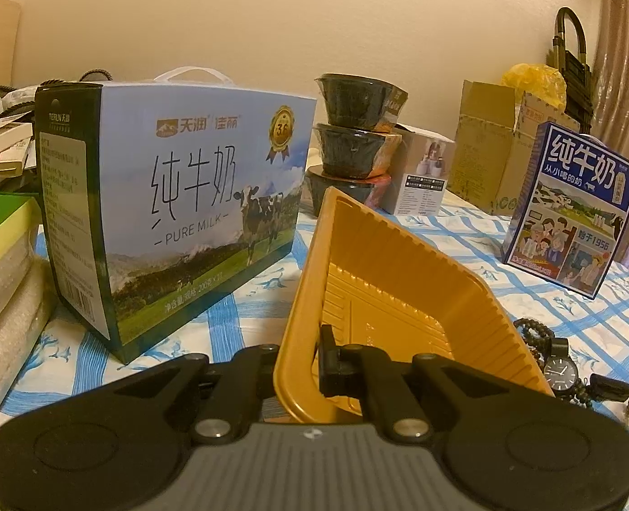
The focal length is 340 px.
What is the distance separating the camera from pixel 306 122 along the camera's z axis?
357 millimetres

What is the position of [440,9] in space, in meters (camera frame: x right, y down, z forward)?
(0.527, -1.014, 1.047)

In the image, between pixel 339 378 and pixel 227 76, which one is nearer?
pixel 339 378

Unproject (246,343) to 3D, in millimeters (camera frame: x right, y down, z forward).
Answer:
(-58, 76, 279)

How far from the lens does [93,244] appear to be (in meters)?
0.183

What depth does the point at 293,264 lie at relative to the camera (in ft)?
1.377

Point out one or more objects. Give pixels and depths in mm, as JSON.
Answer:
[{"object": "gold tray", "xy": [380, 279], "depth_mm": 357}, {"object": "checked tablecloth", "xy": [548, 288], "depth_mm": 504}, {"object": "black watch", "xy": [560, 372], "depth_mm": 260}]

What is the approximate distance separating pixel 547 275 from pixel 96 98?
700 mm

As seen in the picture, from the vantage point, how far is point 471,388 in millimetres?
72

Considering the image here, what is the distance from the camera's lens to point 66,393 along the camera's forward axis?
18.2 cm

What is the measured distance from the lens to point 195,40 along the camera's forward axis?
0.889 meters

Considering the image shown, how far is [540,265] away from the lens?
53.5 cm

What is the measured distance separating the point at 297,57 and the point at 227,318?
3.408 ft

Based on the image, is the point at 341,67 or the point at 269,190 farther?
the point at 341,67

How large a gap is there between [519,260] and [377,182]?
31.0cm

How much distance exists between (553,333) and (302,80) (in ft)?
3.539

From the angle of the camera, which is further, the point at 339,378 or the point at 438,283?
the point at 438,283

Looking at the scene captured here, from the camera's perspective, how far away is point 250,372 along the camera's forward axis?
88 millimetres
